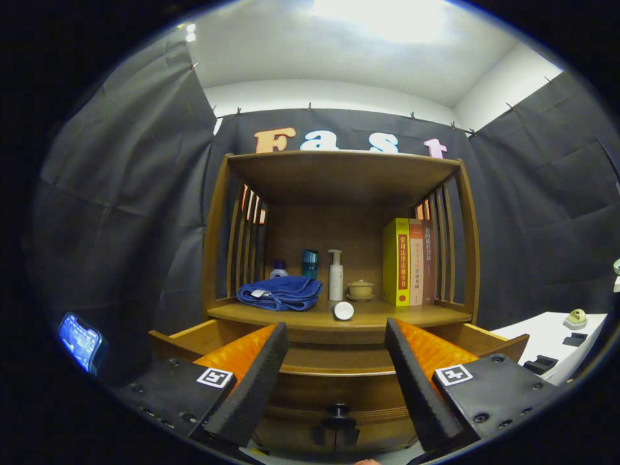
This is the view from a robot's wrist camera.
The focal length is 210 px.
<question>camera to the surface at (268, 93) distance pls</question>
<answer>150.1 cm</answer>
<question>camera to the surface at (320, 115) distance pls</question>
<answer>132.7 cm</answer>
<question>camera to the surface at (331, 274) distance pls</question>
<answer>79.3 cm</answer>
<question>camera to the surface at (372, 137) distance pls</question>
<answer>123.5 cm</answer>
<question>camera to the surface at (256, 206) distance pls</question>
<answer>81.5 cm</answer>
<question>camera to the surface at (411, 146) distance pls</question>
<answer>118.7 cm</answer>
